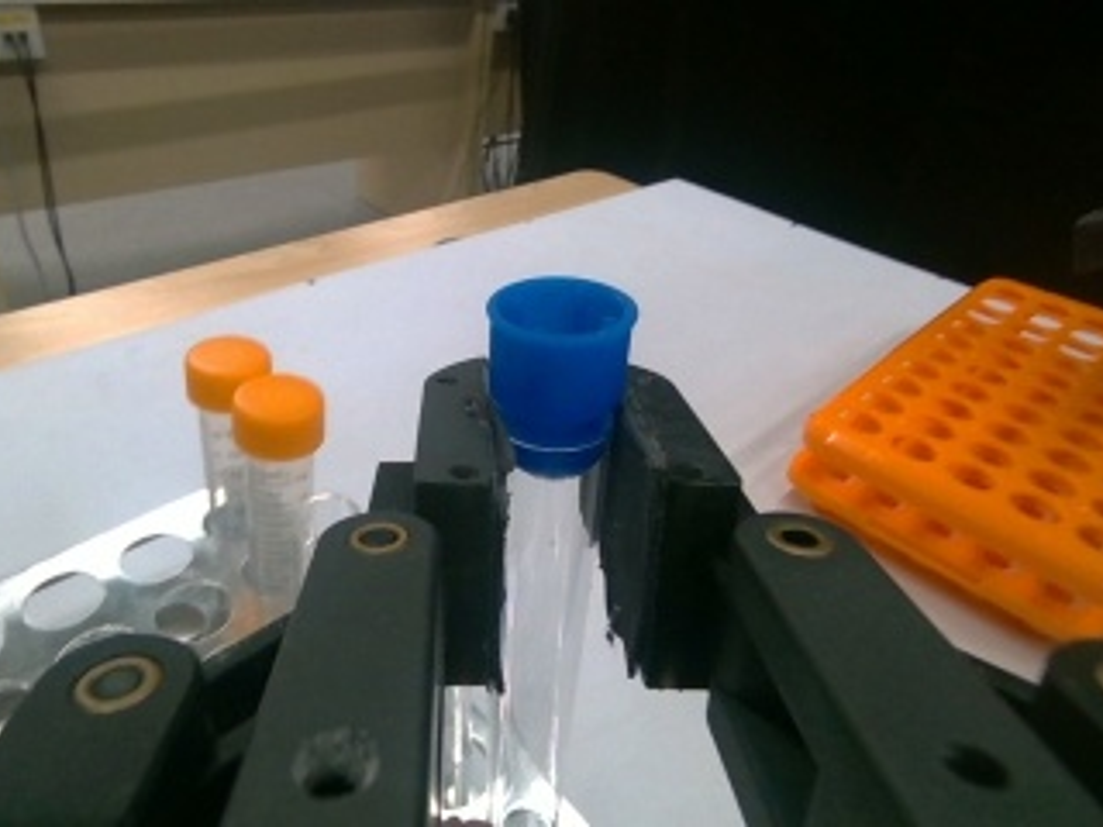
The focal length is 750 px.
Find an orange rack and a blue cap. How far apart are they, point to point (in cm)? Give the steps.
Orange rack: pixel (1001, 456), depth ≈ 30.6 cm
Blue cap: pixel (563, 318), depth ≈ 9.8 cm
Difference across the image ≈ 21.1 cm
Depth difference = 30.6 - 9.8 = 20.8 cm
Distance = √(difference across the image² + depth difference²) = √(21.1² + 20.8²) = 29.6 cm
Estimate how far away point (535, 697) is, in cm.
10.5
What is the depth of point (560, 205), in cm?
68.7
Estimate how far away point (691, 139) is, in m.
1.422
